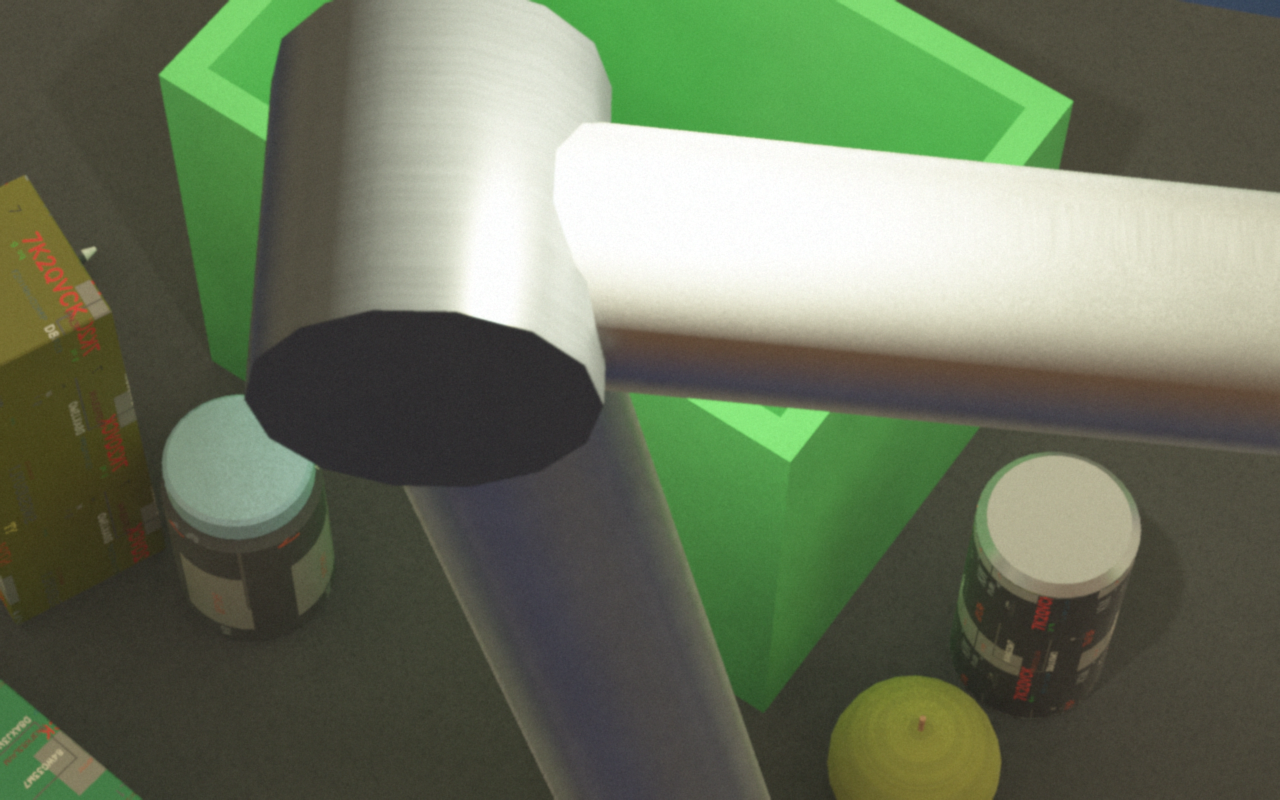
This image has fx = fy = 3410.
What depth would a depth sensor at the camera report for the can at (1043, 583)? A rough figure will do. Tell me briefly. About 1.3 metres from the camera.
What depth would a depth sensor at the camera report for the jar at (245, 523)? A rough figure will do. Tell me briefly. About 1.4 metres from the camera.
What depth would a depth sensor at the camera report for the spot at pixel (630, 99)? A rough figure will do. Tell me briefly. About 1.5 metres from the camera.
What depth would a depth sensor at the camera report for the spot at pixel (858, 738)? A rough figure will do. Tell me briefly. About 1.4 metres from the camera.
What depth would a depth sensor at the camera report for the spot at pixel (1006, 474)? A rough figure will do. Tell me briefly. About 1.4 metres from the camera.
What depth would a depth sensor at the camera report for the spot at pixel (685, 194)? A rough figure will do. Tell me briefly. About 0.8 metres from the camera.
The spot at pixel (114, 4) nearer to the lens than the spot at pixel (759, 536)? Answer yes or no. no
